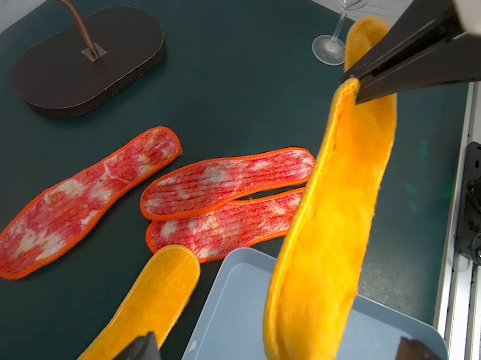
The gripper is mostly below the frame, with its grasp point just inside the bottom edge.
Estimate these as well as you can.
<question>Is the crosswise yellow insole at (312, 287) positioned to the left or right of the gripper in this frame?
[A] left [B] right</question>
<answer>[B]</answer>
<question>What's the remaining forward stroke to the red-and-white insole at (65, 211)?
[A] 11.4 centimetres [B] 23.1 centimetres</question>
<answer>[B]</answer>
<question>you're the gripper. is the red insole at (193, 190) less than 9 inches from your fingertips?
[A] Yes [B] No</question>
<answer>[B]</answer>
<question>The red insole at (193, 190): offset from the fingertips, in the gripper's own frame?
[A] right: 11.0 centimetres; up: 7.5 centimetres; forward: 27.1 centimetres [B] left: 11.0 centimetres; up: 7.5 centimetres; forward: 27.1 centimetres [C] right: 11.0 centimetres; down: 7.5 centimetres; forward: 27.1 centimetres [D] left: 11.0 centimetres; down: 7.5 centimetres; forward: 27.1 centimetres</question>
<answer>[D]</answer>
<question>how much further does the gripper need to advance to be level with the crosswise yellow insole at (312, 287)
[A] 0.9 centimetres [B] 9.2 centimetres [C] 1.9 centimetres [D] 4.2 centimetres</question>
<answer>[D]</answer>
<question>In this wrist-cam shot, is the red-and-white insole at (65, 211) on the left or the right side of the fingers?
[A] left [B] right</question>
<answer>[A]</answer>
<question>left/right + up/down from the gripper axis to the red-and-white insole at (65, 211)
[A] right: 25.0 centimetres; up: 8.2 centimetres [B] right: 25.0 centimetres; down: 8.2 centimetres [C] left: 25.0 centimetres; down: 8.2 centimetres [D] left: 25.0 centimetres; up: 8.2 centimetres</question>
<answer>[C]</answer>
